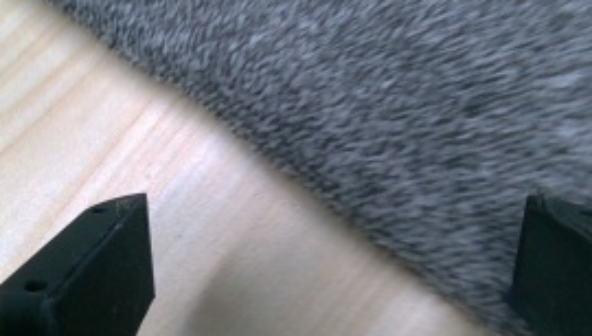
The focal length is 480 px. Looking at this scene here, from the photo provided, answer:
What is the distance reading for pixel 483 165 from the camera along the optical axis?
0.10 metres

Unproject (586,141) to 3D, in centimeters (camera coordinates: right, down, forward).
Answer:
(5.9, -0.5, 9.6)

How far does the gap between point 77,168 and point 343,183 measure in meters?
0.08

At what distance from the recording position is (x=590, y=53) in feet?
0.34

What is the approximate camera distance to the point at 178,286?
0.380 ft

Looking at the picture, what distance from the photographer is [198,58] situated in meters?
0.12

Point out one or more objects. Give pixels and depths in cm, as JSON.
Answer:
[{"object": "towel", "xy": [441, 66], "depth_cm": 10.4}]

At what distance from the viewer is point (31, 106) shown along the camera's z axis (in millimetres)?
138

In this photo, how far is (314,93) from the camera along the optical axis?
10.6 cm

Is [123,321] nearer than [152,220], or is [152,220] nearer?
[123,321]

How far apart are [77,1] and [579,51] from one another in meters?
0.13

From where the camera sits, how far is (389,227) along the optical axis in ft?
0.32

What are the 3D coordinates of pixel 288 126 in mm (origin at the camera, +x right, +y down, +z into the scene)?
(-2, -9, 105)

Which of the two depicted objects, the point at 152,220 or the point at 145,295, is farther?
the point at 152,220

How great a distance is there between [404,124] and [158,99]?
70mm

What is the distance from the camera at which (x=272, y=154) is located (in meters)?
0.11

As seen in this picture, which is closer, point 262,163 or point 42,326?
point 42,326

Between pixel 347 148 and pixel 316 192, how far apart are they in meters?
0.02
